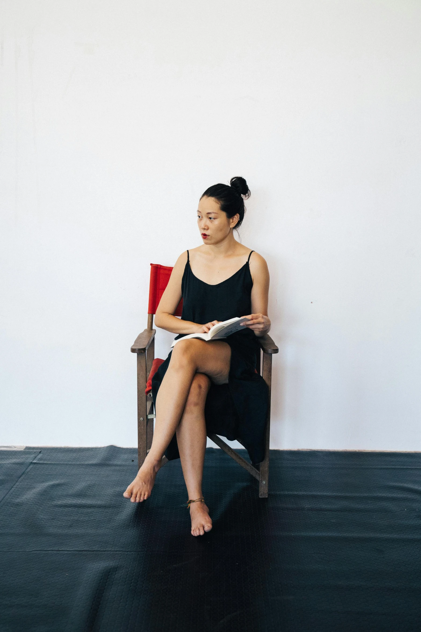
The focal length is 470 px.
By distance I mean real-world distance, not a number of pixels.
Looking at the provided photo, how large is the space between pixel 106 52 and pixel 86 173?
58 cm

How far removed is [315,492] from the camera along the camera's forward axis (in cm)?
210

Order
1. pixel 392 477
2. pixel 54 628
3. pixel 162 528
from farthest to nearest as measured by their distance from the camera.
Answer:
pixel 392 477 → pixel 162 528 → pixel 54 628

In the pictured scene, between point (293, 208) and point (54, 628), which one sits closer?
point (54, 628)

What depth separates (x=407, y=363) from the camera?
2549mm

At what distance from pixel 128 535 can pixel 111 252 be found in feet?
4.44

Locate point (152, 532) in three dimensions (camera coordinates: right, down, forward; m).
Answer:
(-0.22, 0.81, 1.77)

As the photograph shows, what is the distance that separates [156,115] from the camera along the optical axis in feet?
7.70

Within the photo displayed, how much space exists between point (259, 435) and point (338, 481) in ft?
1.81

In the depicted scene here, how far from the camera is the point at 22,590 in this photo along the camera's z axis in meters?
1.45

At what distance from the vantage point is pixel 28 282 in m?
2.47

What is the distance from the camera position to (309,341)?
2.53 m

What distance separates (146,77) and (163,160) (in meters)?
0.40

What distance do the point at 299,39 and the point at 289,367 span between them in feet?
5.38

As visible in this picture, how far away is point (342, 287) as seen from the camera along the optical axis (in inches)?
97.8

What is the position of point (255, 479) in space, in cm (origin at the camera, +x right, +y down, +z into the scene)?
(21, 77, 222)

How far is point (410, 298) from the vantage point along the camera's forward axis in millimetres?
2498

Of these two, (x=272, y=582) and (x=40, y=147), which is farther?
(x=40, y=147)

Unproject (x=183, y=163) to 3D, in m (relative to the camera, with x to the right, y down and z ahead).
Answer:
(-0.14, -0.76, 2.38)

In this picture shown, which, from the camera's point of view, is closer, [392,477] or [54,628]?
[54,628]

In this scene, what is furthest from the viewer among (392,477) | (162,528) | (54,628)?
(392,477)

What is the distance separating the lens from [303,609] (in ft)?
4.58

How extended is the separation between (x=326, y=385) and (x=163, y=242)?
1.16 meters
